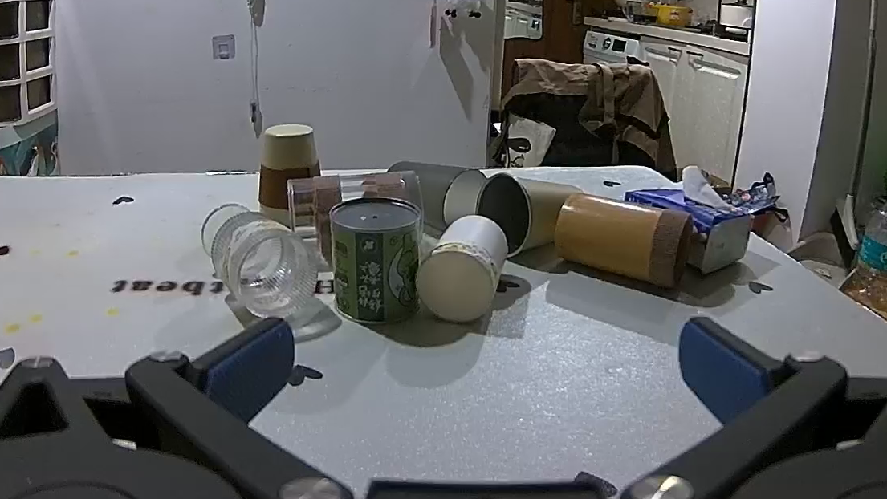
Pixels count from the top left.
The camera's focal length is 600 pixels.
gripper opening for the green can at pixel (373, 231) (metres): 0.067
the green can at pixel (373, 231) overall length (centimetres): 10.0
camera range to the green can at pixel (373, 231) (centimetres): 43.4
